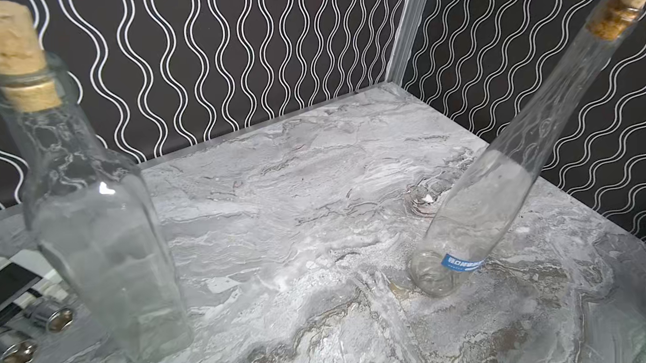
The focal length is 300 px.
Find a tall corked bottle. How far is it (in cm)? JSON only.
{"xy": [91, 219], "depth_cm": 16.6}
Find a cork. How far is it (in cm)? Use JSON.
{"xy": [16, 57], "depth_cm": 12.0}
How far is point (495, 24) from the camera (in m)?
0.663
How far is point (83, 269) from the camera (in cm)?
18.0
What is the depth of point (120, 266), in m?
0.194
